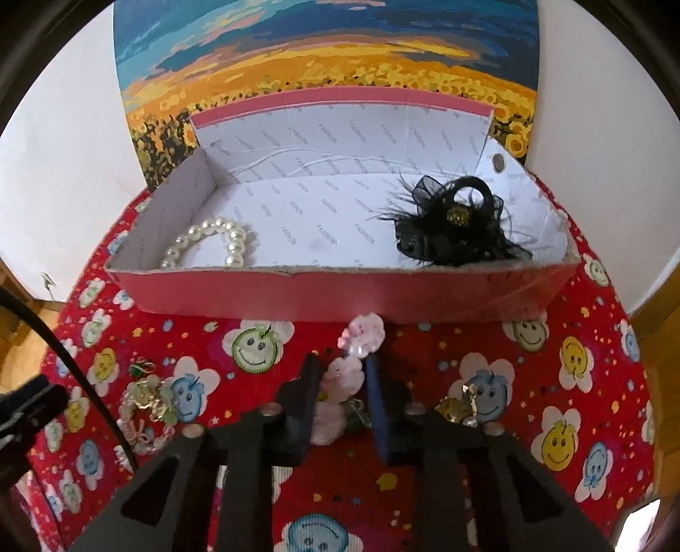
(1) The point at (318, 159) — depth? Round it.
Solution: 22cm
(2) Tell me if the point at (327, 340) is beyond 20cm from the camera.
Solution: No
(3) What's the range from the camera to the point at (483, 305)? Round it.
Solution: 12cm
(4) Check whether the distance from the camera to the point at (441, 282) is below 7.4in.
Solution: Yes
